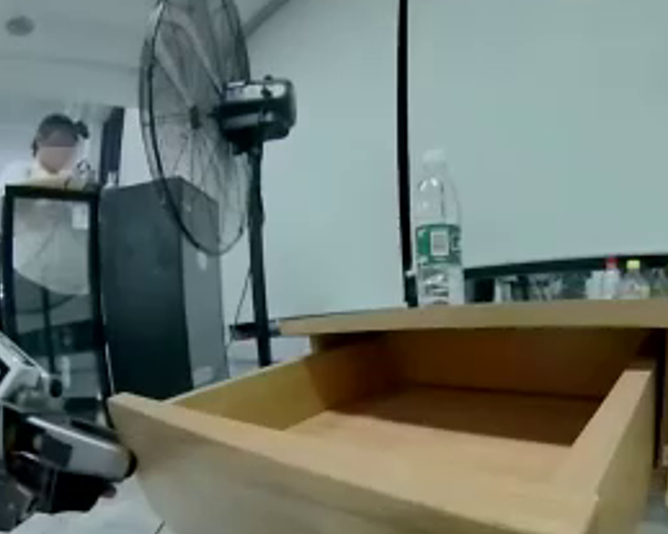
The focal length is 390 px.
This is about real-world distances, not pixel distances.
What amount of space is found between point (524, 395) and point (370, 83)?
69.87 inches

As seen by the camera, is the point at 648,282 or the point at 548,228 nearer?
the point at 648,282

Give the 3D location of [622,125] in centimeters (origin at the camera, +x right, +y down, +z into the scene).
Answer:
(78.7, -48.7, 98.6)

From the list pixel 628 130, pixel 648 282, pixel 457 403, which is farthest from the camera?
pixel 628 130

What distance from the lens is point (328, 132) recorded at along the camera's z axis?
203.2 centimetres

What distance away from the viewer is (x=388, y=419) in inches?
14.32

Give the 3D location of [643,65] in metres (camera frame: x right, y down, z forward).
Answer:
(0.828, -0.686, 0.952)

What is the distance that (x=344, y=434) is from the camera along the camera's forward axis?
1.149 ft

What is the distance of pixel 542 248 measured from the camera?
1.14 m

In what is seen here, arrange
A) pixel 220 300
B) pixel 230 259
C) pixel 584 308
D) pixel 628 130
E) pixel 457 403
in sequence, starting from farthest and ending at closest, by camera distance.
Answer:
pixel 230 259 → pixel 220 300 → pixel 628 130 → pixel 457 403 → pixel 584 308

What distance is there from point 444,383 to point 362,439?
0.14 m

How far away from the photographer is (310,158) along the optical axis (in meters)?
2.13

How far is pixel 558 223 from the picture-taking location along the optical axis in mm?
1113

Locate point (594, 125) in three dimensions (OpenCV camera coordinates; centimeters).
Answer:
(73.3, -49.0, 105.5)

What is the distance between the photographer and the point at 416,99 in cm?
162.1

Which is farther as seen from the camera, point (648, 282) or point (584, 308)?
point (648, 282)

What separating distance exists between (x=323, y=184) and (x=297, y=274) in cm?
46.9

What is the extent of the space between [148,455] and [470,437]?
0.25m

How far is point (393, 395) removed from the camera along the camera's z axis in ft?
1.41

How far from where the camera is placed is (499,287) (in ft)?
4.15

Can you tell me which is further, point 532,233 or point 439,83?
point 439,83

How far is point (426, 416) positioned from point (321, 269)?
65.54 inches

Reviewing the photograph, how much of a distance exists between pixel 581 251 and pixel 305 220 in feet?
4.55
